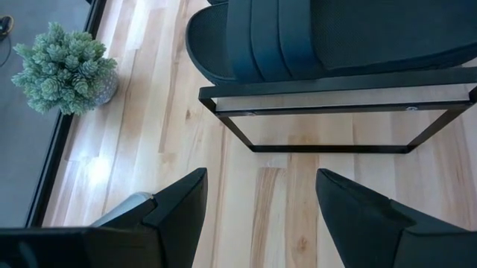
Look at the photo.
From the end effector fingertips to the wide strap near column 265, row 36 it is four inches.
